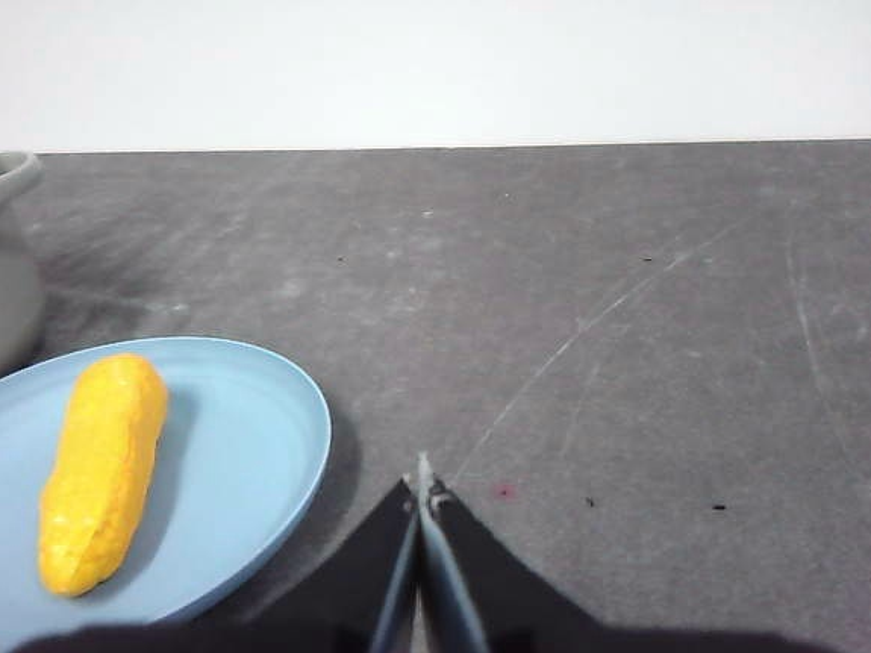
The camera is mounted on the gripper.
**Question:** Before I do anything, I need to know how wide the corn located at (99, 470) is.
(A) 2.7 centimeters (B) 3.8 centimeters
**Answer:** B

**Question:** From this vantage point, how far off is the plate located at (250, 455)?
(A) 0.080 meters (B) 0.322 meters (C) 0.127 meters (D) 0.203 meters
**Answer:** B

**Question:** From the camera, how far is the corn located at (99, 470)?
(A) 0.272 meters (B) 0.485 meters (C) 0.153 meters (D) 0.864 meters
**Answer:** A

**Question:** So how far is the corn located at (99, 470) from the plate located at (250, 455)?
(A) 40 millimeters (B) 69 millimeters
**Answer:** B

